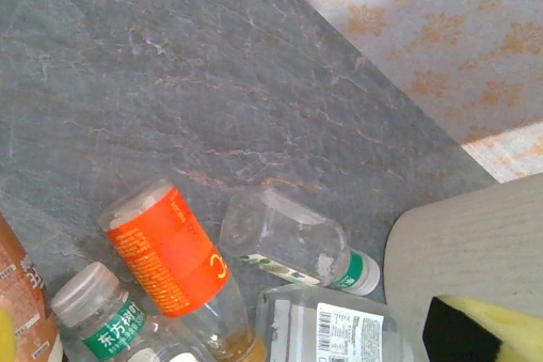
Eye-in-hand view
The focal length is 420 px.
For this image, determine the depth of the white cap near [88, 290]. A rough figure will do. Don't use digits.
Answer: Two hundred fifty millimetres.
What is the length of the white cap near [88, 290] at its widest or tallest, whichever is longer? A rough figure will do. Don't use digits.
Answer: Thirty-eight millimetres.
